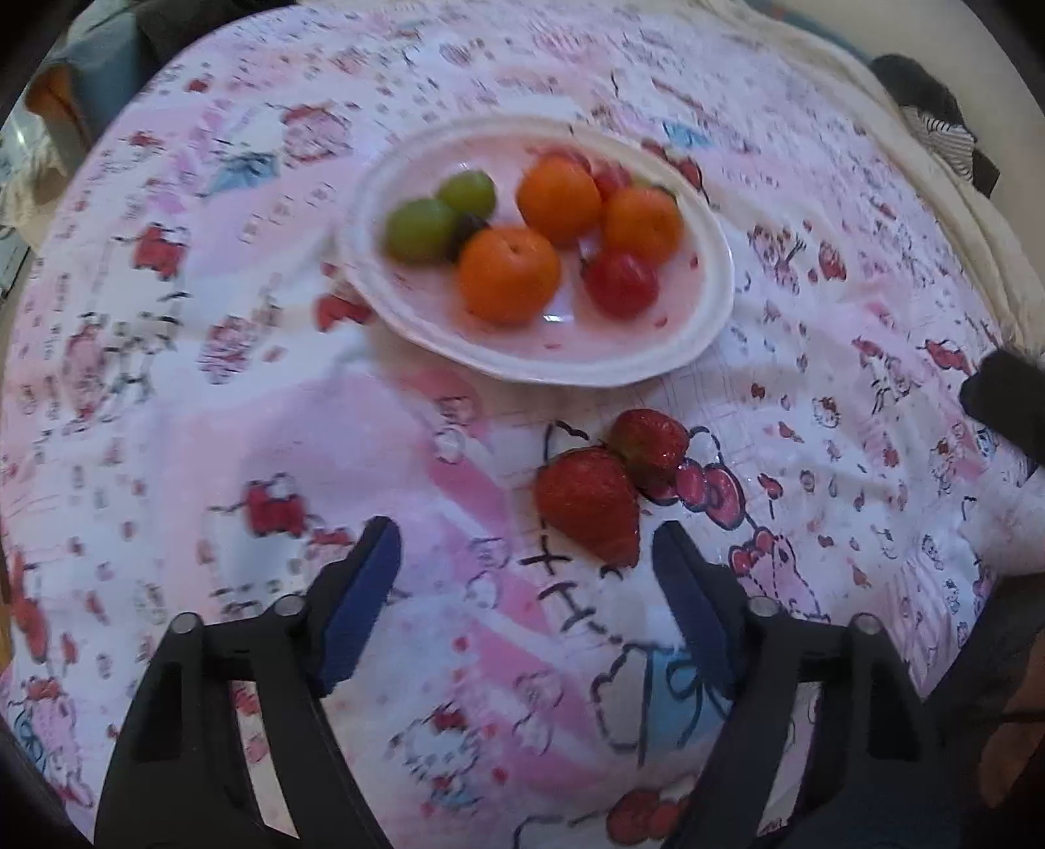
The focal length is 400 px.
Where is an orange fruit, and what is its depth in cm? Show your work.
Location: (509, 270)
Edge pixels: (458, 275), (560, 275)
Size in the image = 560 − 458 = 102 px
Real size ≈ 4.1 cm
Distance = focal length × real size / size in the image = 400 × 4.1 / 102 = 16.1 cm
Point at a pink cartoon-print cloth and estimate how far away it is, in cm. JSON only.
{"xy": [212, 414], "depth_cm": 12.2}
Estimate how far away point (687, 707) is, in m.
0.101
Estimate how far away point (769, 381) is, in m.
0.173
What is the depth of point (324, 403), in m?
0.133
